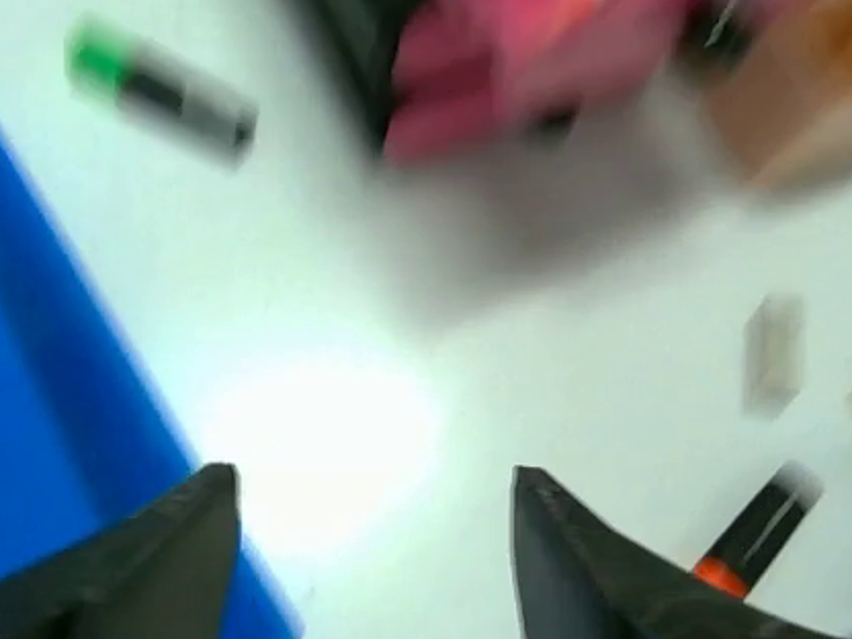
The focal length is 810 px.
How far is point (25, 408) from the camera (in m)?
0.359
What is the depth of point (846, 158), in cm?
48.0
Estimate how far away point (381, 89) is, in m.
0.379
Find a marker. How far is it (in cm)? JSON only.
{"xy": [109, 62], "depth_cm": 42.9}
